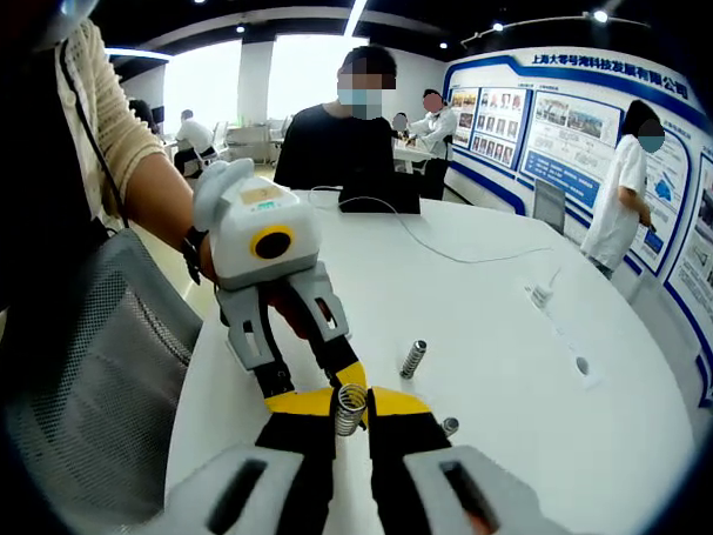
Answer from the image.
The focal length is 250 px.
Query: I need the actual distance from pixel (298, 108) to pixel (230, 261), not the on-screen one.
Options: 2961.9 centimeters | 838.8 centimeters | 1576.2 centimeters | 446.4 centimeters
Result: 446.4 centimeters
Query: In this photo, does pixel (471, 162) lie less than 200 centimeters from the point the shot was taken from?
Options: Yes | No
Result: No
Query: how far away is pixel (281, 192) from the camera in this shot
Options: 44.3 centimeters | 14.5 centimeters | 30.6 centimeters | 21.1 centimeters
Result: 14.5 centimeters
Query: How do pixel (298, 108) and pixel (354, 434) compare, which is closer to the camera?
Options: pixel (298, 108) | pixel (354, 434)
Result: pixel (354, 434)
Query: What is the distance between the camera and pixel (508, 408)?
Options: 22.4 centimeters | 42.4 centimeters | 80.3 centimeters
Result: 22.4 centimeters
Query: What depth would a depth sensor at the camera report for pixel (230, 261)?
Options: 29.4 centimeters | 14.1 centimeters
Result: 14.1 centimeters
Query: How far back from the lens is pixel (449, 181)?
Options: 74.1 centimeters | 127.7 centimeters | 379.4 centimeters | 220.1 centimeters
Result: 379.4 centimeters
